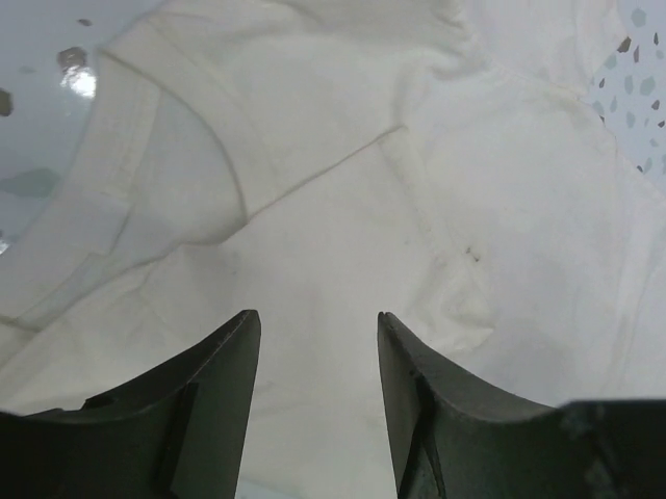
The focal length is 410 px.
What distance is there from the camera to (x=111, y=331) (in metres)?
0.221

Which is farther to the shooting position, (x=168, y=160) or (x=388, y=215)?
(x=388, y=215)

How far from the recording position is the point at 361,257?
0.273 m

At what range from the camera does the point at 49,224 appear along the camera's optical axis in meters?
0.200

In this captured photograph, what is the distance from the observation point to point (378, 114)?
260 mm

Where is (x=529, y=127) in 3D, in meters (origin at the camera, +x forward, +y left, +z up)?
(0.312, -0.147, 0.097)

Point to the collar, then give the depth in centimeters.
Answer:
(208, 114), 22.0 centimeters

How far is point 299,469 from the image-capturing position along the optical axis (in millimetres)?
284

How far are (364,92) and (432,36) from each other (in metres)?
0.058

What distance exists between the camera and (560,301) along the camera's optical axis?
0.362m

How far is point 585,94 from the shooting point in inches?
13.04

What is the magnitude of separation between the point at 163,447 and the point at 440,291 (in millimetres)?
262

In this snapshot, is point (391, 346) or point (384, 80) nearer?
point (391, 346)

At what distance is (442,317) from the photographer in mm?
311

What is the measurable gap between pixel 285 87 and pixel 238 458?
7.64 inches

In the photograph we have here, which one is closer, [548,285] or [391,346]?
[391,346]

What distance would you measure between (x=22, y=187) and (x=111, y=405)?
183 millimetres

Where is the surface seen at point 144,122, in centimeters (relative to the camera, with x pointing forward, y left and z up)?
(20.9, 10.2, 6.8)
